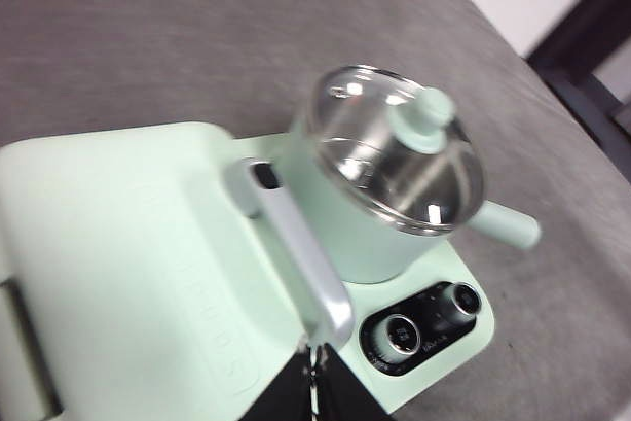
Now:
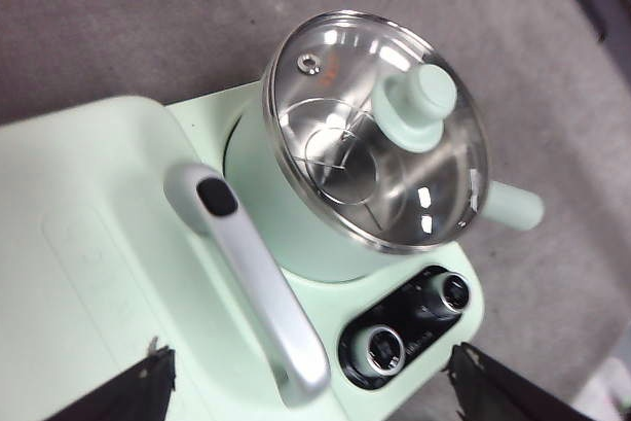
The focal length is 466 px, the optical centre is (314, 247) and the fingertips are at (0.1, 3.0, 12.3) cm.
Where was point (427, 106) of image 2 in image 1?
[431, 114]
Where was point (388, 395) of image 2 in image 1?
[408, 382]
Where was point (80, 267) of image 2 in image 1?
[158, 226]
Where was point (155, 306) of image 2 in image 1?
[211, 263]
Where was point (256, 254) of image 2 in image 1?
[297, 221]
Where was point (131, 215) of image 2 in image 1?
[197, 198]
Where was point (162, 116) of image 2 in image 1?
[223, 136]
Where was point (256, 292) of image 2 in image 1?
[296, 248]
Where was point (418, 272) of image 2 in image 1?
[432, 285]
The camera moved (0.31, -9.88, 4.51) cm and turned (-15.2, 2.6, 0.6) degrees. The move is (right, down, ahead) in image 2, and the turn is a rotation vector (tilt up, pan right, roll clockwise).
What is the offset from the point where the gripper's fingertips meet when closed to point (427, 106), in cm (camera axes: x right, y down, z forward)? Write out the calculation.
Match in image 1: (431, 114)
Lens distortion: small
Without the rotation = (431, 114) rotated by (15.2, -2.6, -0.6) degrees = (419, -33)
Parallax in y = -33 - 106 = -139 px
Pixels from centre = -33 - 247 = -280 px
Depth = (focal length · move down - pixels from centre · move ahead) / parallax = (466 · (-9.88) - (-280) · 4.51) / (-139) = (-4604.08 - (-1262.8)) / (-139) = -3341.28 / (-139) = 24.0 cm
Right of the camera = (x - centre x) · depth / focal length = (427 - 314) · 24.0 / 466 = 5.8 cm
Down from the camera = (y - centre y) · depth / focal length = (106 - 247) · 24.0 / 466 = -7.3 cm
From the fingertips = (right, down, depth) - fingertips = (5.8, -7.3, 24.0) - (0.1, 3.0, 12.3) = (5.7, -10.3, 11.7) cm
If I closed now, would that point be between the fingertips? no
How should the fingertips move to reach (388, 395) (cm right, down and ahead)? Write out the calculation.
Match in image 1: (408, 382)
Lens distortion: small
Without the rotation = (408, 382) rotated by (15.2, -2.6, -0.6) degrees = (384, 253)
Parallax in y = 253 - 395 = -142 px
Pixels from centre = 253 - 247 = 6 px
Depth = (focal length · move down - pixels from centre · move ahead) / parallax = (466 · (-9.88) - 6 · 4.51) / (-142) = (-4604.08 - 27.06) / (-142) = -4631.14 / (-142) = 32.6 cm
Right of the camera = (x - centre x) · depth / focal length = (388 - 314) · 32.6 / 466 = 5.2 cm
Down from the camera = (y - centre y) · depth / focal length = (395 - 247) · 32.6 / 466 = 10.4 cm
From the fingertips = (right, down, depth) - fingertips = (5.2, 10.4, 32.6) - (0.1, 3.0, 12.3) = (5.1, 7.4, 20.3) cm
If I closed now, would that point be between the fingertips? no
